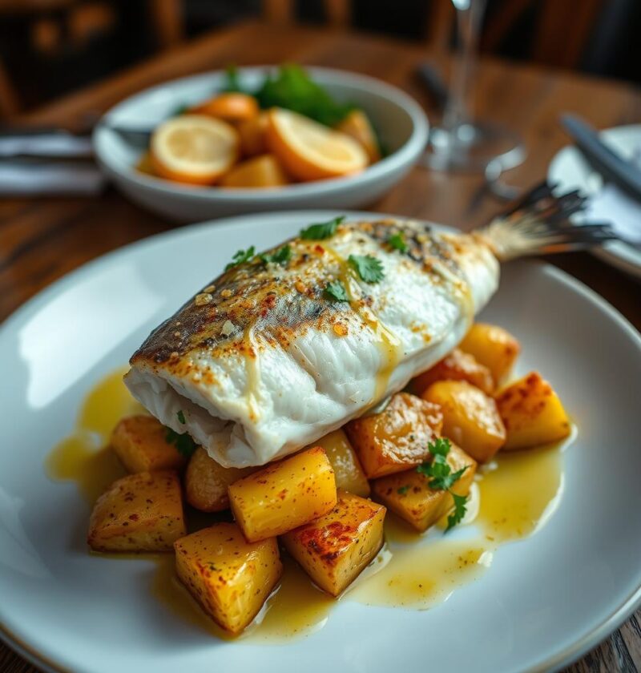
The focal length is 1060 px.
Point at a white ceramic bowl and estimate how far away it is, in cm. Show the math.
Position in the image: (308, 195)
Endpoints: (98, 159), (425, 138)
Apparent span = √((425 − 98)² + (159 − 138)²) = 328 px
Actual span ≈ 18.6 cm
Depth = focal length × actual span ÷ apparent span = 1060 × 18.6 ÷ 328 = 60.1 cm
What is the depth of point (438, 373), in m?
0.449
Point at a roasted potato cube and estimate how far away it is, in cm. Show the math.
Position in the image: (228, 573)
Endpoints: (187, 536), (262, 604)
Apparent span = √((262 − 187)² + (604 − 536)²) = 101 px
Actual span ≈ 3.5 cm
Depth = focal length × actual span ÷ apparent span = 1060 × 3.5 ÷ 101 = 36.7 cm
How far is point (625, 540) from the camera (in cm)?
36.7
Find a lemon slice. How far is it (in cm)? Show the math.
Position in the image: (312, 147)
Endpoints: (268, 128), (363, 168)
Apparent span = √((363 − 268)² + (168 − 128)²) = 103 px
Actual span ≈ 5.8 cm
Depth = focal length × actual span ÷ apparent span = 1060 × 5.8 ÷ 103 = 59.7 cm
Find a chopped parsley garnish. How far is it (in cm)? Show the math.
Position in the image: (445, 478)
Endpoints: (433, 441), (458, 522)
Apparent span = √((458 − 433)² + (522 − 441)²) = 85 px
Actual span ≈ 3.2 cm
Depth = focal length × actual span ÷ apparent span = 1060 × 3.2 ÷ 85 = 39.9 cm
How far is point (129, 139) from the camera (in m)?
0.645
